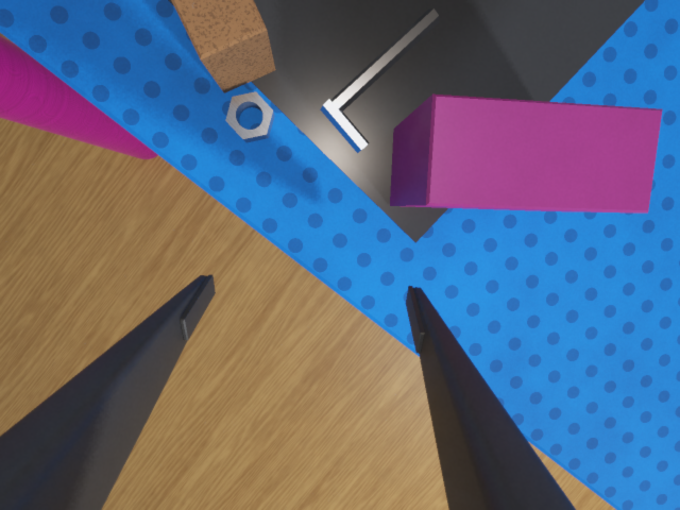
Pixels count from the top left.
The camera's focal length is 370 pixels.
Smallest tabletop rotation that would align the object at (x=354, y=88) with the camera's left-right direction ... 42 degrees
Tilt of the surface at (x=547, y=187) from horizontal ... 0 degrees
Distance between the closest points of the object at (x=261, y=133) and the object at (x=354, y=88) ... 18 mm
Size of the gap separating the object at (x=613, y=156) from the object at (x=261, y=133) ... 49 mm
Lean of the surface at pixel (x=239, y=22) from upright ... 90 degrees
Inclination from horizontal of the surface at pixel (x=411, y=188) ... 90 degrees
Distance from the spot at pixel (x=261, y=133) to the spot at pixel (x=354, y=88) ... 40 mm
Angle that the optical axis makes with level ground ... 81 degrees
